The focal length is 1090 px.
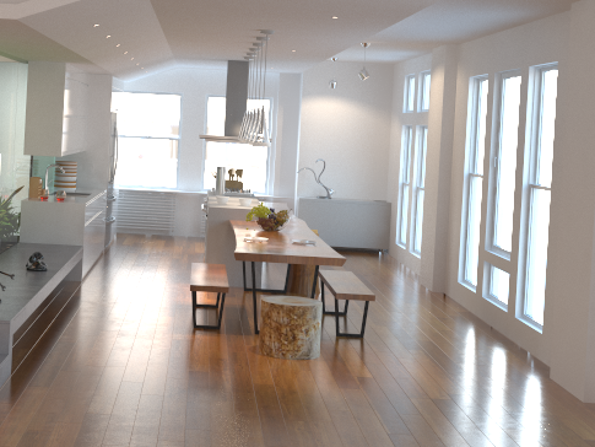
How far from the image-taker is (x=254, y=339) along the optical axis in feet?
29.0

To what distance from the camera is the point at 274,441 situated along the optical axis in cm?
604

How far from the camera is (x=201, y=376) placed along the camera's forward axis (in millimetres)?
7428

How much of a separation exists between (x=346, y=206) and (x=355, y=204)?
126mm

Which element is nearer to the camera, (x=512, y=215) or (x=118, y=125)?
(x=512, y=215)

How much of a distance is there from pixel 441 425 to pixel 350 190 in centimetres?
949

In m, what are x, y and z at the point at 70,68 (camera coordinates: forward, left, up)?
(11.42, 2.43, 1.66)

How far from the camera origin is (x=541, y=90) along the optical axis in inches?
369

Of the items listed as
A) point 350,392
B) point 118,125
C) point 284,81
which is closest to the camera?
point 350,392

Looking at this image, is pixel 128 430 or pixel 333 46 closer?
pixel 128 430

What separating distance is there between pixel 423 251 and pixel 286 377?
5426 mm

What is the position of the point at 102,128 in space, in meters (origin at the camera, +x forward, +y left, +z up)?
(13.59, 2.47, 1.20)

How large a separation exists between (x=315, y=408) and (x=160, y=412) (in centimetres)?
99

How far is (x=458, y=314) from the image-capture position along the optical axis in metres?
10.8

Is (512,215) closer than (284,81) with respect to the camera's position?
Yes

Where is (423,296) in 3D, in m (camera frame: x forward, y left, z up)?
(11.85, -1.32, -0.76)

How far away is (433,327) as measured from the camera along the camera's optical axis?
32.8 feet

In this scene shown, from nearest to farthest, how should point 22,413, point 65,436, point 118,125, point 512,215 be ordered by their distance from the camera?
point 65,436, point 22,413, point 512,215, point 118,125

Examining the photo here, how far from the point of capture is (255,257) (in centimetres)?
866

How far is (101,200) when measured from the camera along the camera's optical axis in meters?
13.0

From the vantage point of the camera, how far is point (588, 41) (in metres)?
7.64

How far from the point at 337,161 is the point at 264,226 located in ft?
18.3

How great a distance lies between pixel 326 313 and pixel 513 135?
7.70 ft
